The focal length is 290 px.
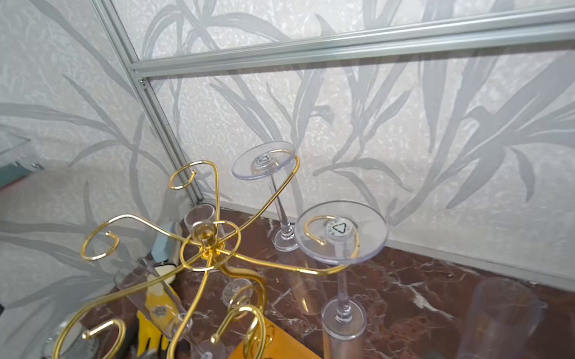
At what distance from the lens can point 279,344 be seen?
1.552ft

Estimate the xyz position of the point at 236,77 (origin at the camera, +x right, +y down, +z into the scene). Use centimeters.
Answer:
(-10.9, -20.1, 62.7)

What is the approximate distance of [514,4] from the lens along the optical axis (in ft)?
1.181

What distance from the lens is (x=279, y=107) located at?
61.4 cm

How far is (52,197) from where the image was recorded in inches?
25.07

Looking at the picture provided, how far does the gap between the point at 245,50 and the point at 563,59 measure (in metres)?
0.457

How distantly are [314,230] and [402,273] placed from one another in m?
0.412

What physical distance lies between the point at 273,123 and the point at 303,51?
0.620 feet

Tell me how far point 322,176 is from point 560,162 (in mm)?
399

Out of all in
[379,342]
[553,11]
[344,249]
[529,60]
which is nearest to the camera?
[344,249]

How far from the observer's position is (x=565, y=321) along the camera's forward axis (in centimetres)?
42.7

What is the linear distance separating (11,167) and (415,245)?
82.0cm

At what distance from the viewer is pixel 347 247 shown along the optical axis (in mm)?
204

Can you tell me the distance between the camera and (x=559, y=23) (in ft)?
1.068

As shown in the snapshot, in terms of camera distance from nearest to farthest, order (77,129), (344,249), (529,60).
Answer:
(344,249) < (529,60) < (77,129)

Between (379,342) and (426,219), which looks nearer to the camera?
(379,342)

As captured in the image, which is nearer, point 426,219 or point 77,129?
point 426,219

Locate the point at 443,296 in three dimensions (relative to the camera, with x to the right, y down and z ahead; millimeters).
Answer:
(279, 196, 500)

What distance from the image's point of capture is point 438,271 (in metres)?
0.541

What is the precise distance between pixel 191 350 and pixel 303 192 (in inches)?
15.81

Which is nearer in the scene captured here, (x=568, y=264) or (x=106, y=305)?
(x=568, y=264)

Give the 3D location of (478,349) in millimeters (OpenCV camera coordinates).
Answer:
(183, 152, 264)

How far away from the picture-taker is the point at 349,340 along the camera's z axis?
261 mm
